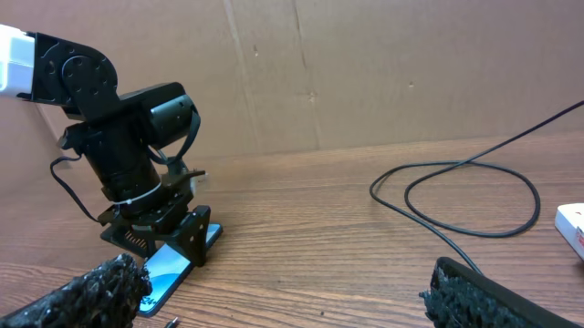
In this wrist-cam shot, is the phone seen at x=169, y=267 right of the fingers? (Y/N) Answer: N
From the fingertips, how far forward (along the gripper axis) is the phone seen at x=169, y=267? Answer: 8.6 inches
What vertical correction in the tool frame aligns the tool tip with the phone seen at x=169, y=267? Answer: down: 8.3 inches
